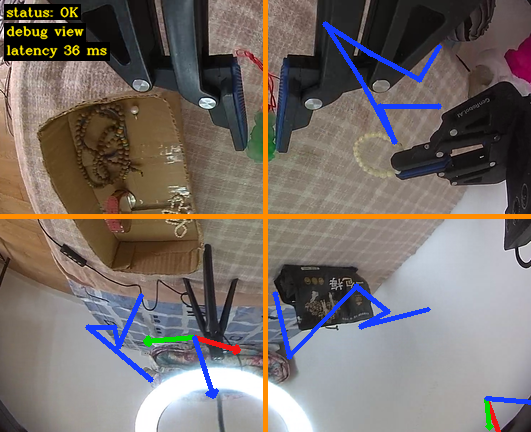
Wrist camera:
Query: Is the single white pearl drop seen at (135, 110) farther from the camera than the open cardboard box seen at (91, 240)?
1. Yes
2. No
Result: 2
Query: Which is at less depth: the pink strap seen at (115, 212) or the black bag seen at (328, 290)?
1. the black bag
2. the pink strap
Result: 2
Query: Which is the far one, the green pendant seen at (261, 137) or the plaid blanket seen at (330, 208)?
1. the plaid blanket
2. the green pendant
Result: 1
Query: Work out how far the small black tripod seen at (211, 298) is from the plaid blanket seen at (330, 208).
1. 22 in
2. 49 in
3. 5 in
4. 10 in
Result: 4
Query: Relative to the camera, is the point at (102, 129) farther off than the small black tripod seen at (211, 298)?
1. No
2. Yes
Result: 1
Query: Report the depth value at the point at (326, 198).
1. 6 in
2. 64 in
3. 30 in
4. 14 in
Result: 4
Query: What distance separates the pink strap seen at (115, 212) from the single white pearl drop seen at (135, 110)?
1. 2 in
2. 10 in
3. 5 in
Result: 3
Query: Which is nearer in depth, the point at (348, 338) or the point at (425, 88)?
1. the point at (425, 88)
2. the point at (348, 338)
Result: 1
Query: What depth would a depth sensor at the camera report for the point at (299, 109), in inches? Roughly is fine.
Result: 3 in
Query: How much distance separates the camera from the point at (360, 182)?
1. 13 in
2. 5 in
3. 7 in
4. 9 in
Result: 1
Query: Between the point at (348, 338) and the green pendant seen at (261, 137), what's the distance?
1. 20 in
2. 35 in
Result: 2
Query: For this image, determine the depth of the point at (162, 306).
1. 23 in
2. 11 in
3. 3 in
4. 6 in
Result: 1
